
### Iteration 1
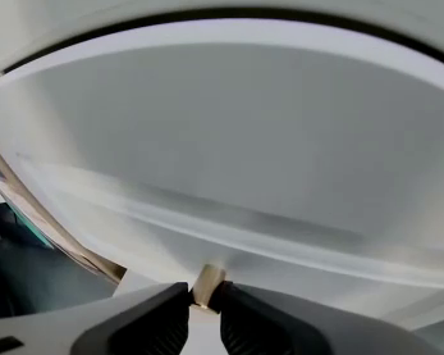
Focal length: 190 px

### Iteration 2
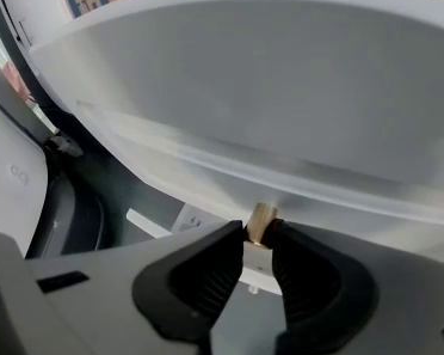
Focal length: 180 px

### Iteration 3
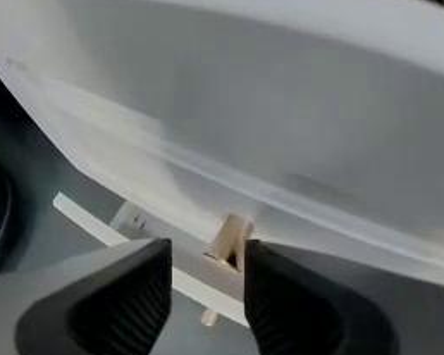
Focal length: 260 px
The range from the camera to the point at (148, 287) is 9.1 cm.
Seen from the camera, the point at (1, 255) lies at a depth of 46.4 cm.
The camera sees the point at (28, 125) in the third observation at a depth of 67.5 cm.
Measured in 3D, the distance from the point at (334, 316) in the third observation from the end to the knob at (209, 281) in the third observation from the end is 6.8 cm.
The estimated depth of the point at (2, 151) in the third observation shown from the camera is 63.8 cm.
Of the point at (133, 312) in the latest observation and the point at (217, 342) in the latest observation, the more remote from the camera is the point at (217, 342) in the latest observation.
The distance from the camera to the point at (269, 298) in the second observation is 41.7 cm.
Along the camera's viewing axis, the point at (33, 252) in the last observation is 52.1 cm out.
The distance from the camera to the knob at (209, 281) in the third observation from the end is 10.4 cm.
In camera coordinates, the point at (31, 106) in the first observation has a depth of 6.8 cm.
